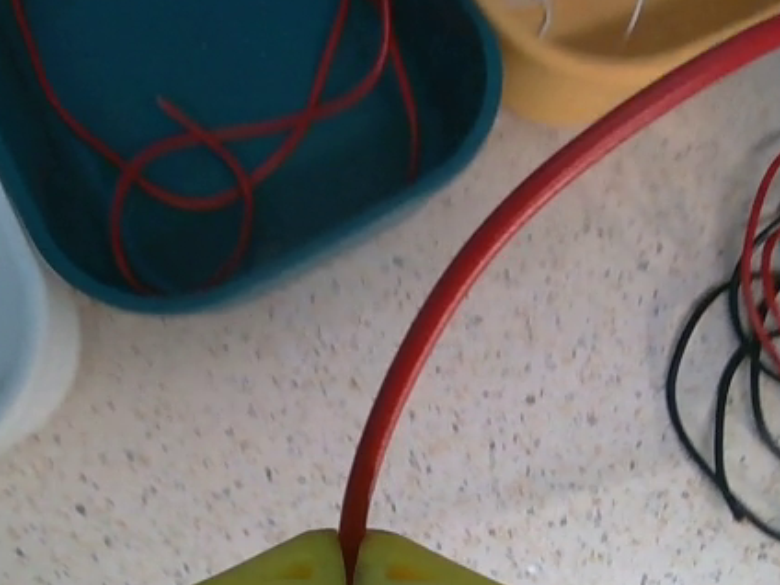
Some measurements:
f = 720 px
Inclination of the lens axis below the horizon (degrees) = 78
